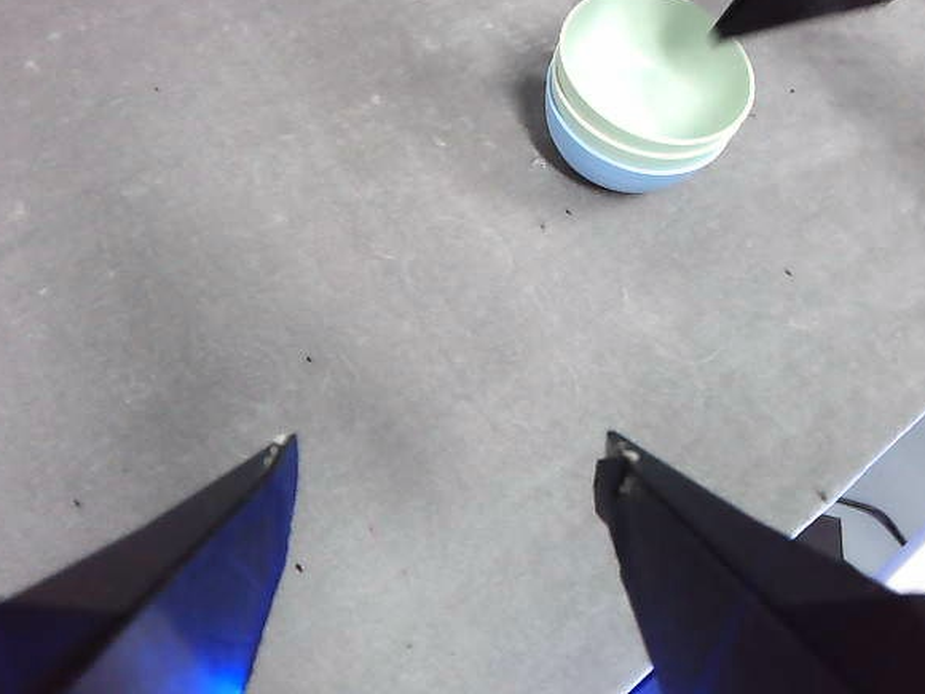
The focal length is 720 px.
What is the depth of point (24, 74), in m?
0.515
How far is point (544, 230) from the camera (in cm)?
51.6
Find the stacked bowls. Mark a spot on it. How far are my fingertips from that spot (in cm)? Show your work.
Where the fingertips would meet: pixel (450, 458), depth ≈ 13.3 cm
Stacked bowls: pixel (648, 88), depth ≈ 54.7 cm
Forward = object depth − fingertip depth = 54.7 − 13.3 = 41.4 cm
Right of the fingertips ≈ 14.9 cm
Down from the fingertips ≈ -19.6 cm
Total distance = √(forward² + right² + down²) = √(41.4² + 14.9² + (-19.6)²) = 48.2 cm
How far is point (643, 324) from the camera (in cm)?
49.3
